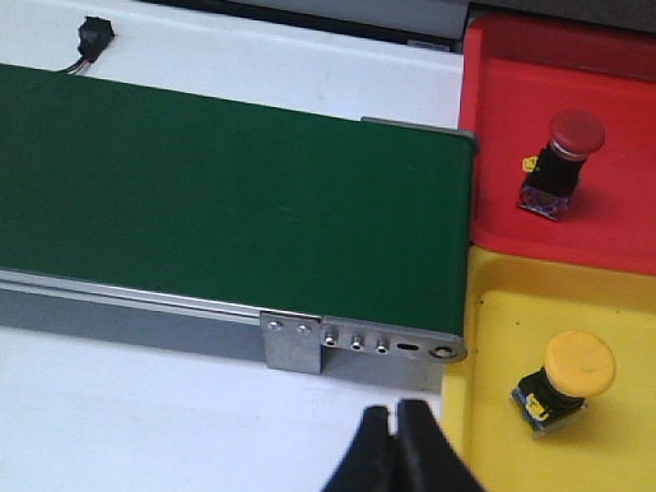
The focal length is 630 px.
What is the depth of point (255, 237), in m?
0.358
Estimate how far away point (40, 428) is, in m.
0.359
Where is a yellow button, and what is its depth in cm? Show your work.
Location: (580, 365)
Endpoints: (544, 363), (614, 363)
Apparent size = 614 - 544 = 70 px
True size ~ 3.6 cm
Depth = focal length * true size / apparent size = 630 * 3.6 / 70 = 32.4 cm
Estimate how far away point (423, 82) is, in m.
0.542
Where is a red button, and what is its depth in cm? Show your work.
Location: (577, 130)
Endpoints: (550, 132), (604, 132)
Apparent size = 604 - 550 = 54 px
True size ~ 3.5 cm
Depth = focal length * true size / apparent size = 630 * 3.5 / 54 = 40.8 cm
